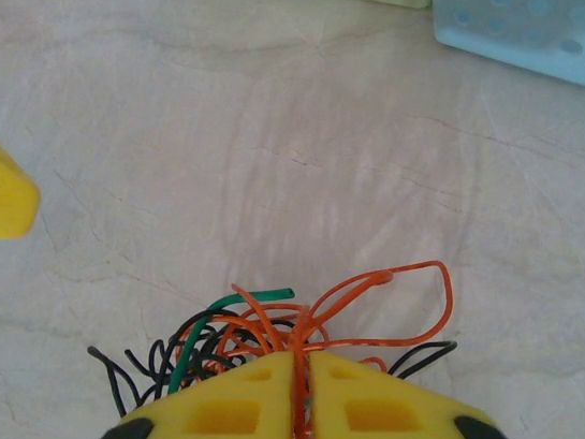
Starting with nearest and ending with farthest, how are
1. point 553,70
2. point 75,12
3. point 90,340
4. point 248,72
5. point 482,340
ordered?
1. point 482,340
2. point 553,70
3. point 90,340
4. point 248,72
5. point 75,12

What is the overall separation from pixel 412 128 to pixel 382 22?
0.230 ft

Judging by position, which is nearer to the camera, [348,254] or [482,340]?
[482,340]

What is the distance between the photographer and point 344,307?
0.166 meters

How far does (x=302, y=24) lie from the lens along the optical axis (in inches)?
9.39

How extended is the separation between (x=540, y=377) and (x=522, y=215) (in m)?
0.059

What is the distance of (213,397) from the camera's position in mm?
72

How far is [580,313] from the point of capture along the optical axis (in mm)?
144

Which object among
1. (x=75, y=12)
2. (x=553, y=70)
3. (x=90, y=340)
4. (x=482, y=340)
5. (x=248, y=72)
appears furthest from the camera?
(x=75, y=12)

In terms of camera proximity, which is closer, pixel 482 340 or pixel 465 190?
pixel 482 340

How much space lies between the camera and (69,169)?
0.252m

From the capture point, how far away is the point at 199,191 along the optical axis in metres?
0.215

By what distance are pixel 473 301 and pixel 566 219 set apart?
1.85 inches

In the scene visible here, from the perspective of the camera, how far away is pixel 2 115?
29.4 cm

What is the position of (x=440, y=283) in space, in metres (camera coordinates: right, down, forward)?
(0.057, 0.025, 0.163)

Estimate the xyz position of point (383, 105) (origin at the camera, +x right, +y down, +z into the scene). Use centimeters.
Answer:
(4.4, -5.5, 20.1)

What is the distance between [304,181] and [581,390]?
0.430ft

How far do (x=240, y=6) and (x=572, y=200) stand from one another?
213mm

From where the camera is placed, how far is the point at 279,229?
0.193 meters

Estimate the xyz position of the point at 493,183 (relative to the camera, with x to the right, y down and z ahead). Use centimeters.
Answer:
(8.2, -1.5, 17.1)

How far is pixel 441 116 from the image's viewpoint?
190mm

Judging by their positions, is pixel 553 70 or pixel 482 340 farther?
pixel 553 70

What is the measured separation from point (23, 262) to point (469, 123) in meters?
0.242
